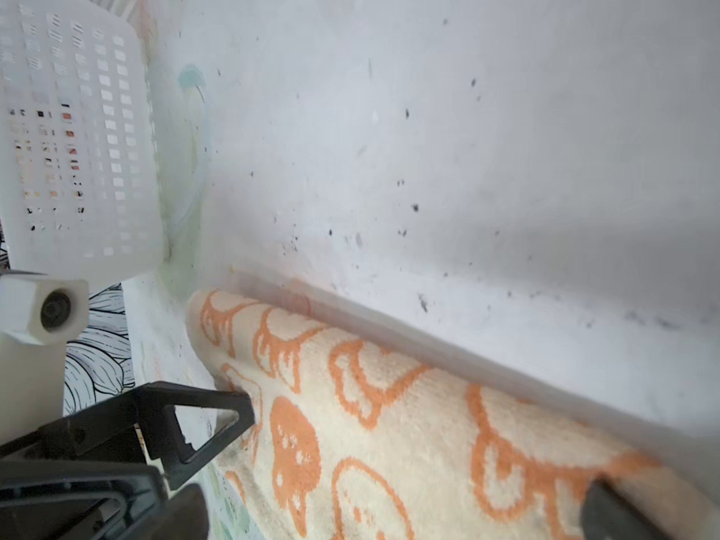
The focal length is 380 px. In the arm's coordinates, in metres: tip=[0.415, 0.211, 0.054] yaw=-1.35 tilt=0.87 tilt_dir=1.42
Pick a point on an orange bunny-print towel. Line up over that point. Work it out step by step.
Orange bunny-print towel: at (407, 480)
Going straight down, the gripper lands at: (461, 455)
Gap right in the image ≈ -0.022 m
Gap up in the image ≈ -0.019 m
Image right, in the arm's axes = (cos(yaw), sin(yaw)) = (cos(-1.35), sin(-1.35)) = (0.219, -0.976)
Image up, in the arm's axes = (-sin(yaw), cos(yaw)) = (0.976, 0.219)
Move = gap right × image right + gap up × image up = -0.022 × (0.219, -0.976) + (-0.019) × (0.976, 0.219) = (-0.023, 0.017) m
Goal = tip + move = (0.415, 0.211) + (-0.023, 0.017) = (0.392, 0.228) m
Length of the move = √((-0.023)² + 0.017²) = 0.029 m
Lined up to begin with (within 0.02 m)? 0.029 ≥ 0.02, so no
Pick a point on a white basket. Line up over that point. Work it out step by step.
White basket: at (51, 52)
Going straight down, the gripper lands at: (461, 455)
Gap right in the image ≈ -0.322 m
Gap up in the image ≈ 0.170 m
Image right, in the arm's axes = (cos(yaw), sin(yaw)) = (cos(-1.35), sin(-1.35)) = (0.219, -0.976)
Image up, in the arm's axes = (-sin(yaw), cos(yaw)) = (0.976, 0.219)
Move = gap right × image right + gap up × image up = -0.322 × (0.219, -0.976) + 0.170 × (0.976, 0.219) = (0.095, 0.352) m
Goal = tip + move = (0.415, 0.211) + (0.095, 0.352) = (0.510, 0.563) m
Length of the move = √(0.095² + 0.352²) = 0.365 m
Lined up to begin with (within 0.02 m)? 0.365 ≥ 0.02, so no
